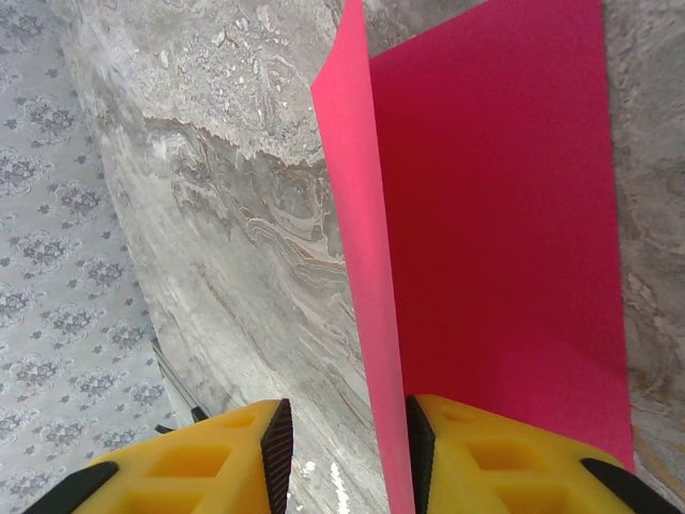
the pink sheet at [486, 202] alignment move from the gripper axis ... 0.035 metres right / 0.040 metres up
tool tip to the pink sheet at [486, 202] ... 0.061 metres
